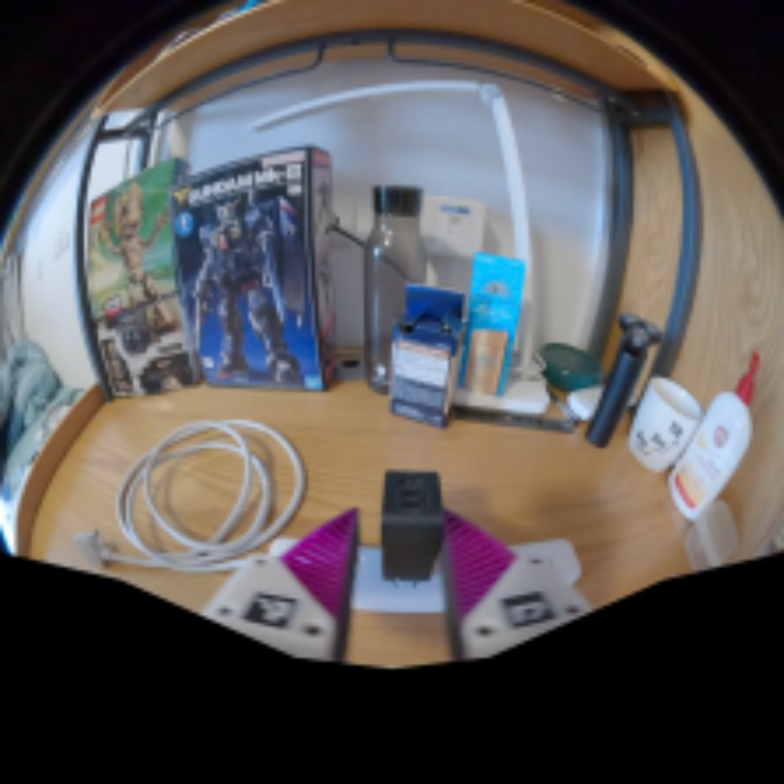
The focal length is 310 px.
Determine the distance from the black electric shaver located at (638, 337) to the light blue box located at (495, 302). 6 in
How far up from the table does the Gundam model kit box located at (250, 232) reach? 11 in
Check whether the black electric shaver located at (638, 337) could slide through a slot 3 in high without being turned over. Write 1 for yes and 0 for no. 0
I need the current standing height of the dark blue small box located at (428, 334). 5 in
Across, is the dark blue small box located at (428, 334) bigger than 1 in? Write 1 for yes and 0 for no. 1
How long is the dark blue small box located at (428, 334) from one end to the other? 6 in
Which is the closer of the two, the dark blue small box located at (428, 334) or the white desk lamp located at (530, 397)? the dark blue small box
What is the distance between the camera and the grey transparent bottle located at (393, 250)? 12 in
